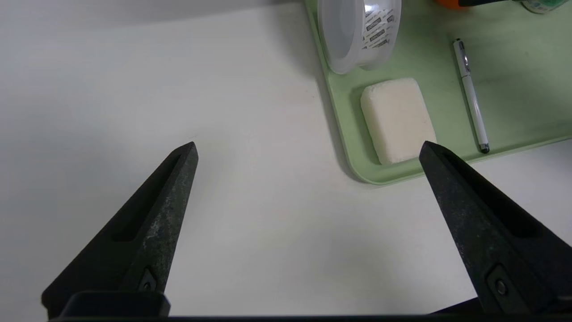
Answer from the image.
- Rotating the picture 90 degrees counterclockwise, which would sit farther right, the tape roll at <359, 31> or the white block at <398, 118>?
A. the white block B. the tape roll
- A. the white block
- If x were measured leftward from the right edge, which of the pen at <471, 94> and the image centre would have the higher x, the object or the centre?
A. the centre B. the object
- A. the centre
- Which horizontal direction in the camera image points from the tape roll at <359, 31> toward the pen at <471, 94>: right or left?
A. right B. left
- A. right
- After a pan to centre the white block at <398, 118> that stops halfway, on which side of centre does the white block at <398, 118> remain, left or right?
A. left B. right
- B. right
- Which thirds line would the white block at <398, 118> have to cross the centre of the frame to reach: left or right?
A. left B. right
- A. left
